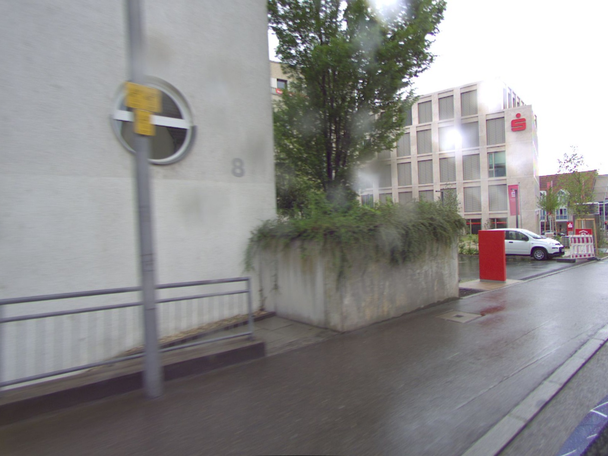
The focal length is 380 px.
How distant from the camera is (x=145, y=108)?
3.23 m

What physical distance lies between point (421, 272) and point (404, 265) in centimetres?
56

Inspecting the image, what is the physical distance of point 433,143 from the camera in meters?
48.9

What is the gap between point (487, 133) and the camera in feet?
146

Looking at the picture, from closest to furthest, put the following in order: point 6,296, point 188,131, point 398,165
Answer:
1. point 6,296
2. point 188,131
3. point 398,165

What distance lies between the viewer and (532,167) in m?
42.1

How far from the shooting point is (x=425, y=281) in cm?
678

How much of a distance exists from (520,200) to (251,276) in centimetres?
3876

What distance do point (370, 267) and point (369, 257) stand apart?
0.74 feet

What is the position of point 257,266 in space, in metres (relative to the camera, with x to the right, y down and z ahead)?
(-0.82, 0.65, 6.67)

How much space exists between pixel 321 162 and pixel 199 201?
2685 millimetres

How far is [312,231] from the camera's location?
18.3 feet

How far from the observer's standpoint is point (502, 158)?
43976 millimetres

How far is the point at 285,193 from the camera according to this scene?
10.00 m

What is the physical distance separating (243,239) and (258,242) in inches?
10.6

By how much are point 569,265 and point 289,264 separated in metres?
12.6

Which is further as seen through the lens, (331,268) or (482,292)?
(482,292)

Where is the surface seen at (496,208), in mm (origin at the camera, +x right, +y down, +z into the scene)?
(22629, -2170, 44461)

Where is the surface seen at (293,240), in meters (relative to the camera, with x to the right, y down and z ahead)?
(-0.17, 0.19, 5.95)

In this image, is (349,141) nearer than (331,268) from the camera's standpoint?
No

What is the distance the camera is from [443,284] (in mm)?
7236

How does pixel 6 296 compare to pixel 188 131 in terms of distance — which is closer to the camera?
pixel 6 296

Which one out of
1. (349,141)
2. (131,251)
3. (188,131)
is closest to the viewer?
(131,251)
